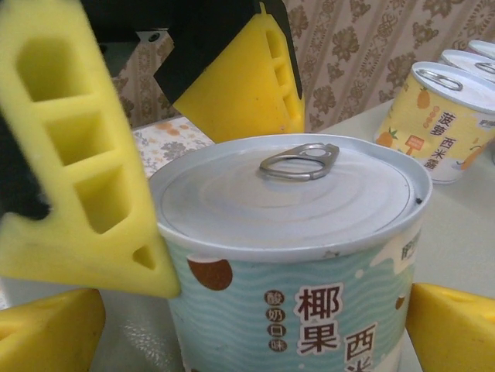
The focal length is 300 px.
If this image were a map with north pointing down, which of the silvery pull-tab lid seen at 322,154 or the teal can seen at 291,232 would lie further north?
The teal can
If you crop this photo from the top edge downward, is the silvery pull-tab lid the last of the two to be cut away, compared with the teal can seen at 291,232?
No
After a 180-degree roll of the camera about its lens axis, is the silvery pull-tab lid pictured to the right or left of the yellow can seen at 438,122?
Right
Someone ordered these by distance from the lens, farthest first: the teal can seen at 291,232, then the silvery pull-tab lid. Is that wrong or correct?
Wrong
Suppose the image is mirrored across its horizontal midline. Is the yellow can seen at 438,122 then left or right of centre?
Right
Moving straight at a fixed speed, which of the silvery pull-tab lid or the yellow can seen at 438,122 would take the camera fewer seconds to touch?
The silvery pull-tab lid
